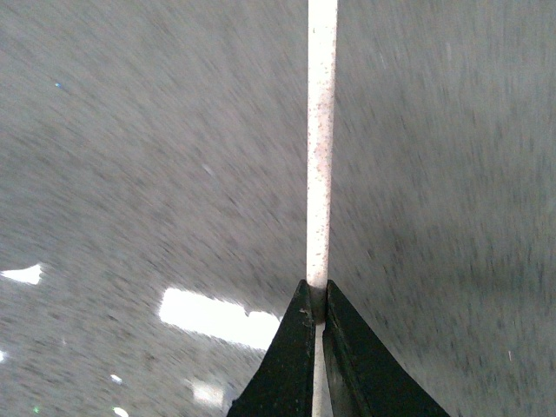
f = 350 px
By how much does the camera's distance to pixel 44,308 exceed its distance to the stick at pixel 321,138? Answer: It's 12.1 centimeters farther away.
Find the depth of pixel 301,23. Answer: Estimated at 19.5 centimeters.
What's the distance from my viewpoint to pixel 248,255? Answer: It's about 18.8 centimeters away.
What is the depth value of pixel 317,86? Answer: Roughly 7.7 centimeters from the viewpoint.
